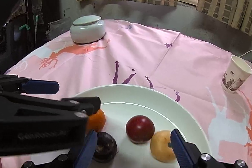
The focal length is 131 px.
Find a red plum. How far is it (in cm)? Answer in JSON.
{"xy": [140, 129], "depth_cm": 16.6}
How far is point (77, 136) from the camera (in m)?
0.070
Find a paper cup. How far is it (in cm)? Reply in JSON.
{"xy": [235, 77], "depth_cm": 24.6}
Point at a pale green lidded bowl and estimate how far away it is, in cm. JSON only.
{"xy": [88, 30], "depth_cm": 38.5}
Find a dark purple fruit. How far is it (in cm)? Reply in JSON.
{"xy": [105, 147], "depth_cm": 15.9}
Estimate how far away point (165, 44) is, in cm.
41.8
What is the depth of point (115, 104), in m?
0.224
